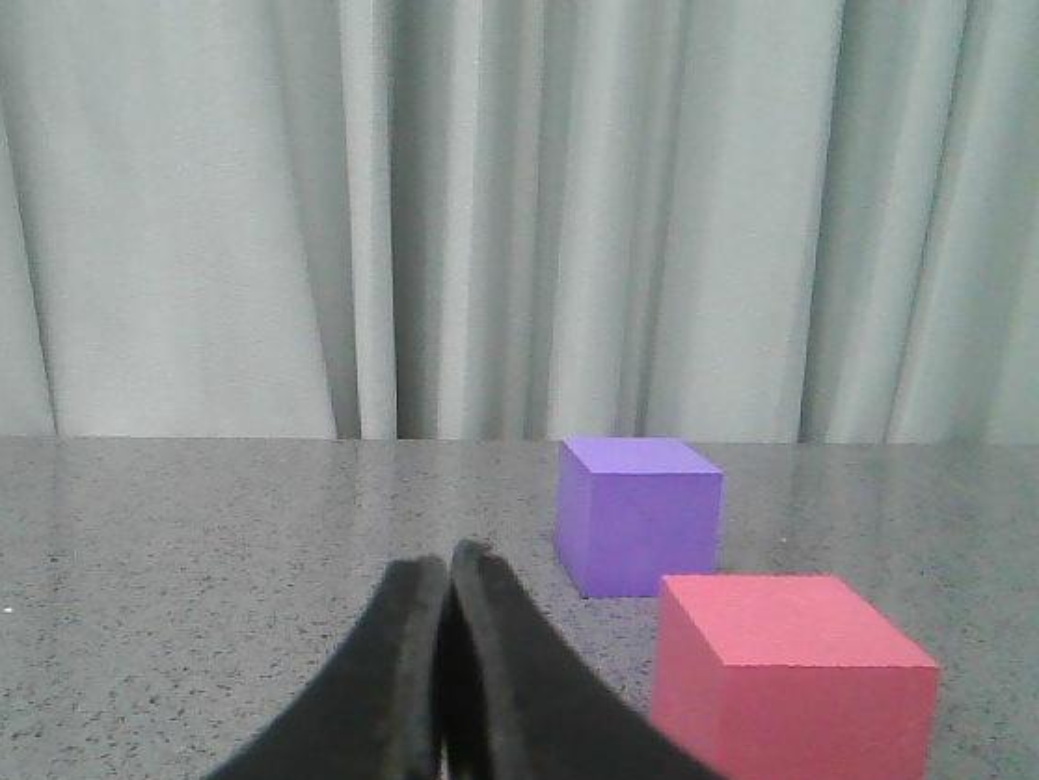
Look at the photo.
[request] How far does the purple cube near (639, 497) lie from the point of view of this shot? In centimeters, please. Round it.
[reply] 41 centimeters
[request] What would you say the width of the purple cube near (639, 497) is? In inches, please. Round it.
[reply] 3 inches
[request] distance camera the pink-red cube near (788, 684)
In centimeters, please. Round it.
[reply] 25 centimeters
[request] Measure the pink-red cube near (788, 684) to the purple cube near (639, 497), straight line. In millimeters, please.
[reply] 167 millimeters
